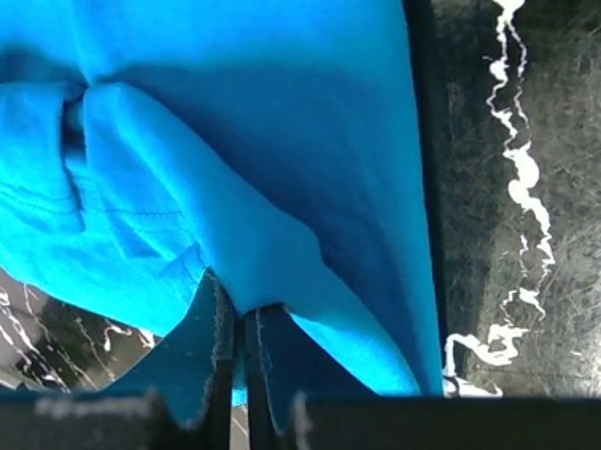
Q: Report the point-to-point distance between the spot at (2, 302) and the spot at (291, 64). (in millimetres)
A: 356
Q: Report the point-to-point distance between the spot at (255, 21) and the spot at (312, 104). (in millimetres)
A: 25
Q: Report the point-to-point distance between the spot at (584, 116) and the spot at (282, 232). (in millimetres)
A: 72
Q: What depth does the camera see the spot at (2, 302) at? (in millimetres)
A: 427
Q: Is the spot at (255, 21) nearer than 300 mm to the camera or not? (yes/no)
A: yes
